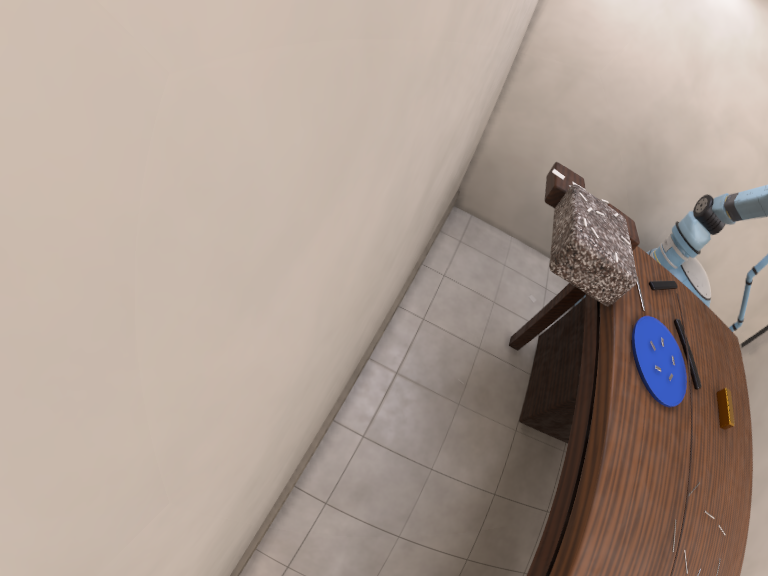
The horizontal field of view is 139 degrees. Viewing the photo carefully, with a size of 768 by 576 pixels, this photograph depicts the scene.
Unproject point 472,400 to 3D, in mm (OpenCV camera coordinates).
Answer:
(381, 485, 1275)

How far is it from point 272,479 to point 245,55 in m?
0.681

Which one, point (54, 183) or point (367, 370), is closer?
point (54, 183)

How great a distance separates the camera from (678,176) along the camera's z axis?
1.076 meters

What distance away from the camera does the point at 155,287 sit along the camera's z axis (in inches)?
3.49

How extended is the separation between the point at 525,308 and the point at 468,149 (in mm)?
933

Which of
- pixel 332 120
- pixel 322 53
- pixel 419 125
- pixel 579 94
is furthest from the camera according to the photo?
pixel 579 94

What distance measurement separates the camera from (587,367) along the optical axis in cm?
67.3

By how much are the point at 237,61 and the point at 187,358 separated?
0.403 ft

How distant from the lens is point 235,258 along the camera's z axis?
0.130m

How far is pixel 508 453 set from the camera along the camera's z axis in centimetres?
116.0

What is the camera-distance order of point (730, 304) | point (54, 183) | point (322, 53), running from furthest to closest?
point (730, 304) → point (322, 53) → point (54, 183)

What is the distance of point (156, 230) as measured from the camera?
7.9cm

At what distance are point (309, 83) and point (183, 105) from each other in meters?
0.062

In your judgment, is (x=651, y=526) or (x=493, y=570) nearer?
(x=651, y=526)

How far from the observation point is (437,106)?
328mm

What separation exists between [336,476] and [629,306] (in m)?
1.108

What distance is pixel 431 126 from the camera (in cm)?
35.4

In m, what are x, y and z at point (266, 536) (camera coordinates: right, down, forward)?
(-0.416, 0.879, 0.828)

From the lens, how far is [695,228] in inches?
34.42

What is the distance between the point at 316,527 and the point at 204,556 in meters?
0.772

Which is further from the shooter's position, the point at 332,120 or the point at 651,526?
the point at 651,526

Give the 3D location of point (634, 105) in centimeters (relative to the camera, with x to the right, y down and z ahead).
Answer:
(118.8, -86.6, 99.5)
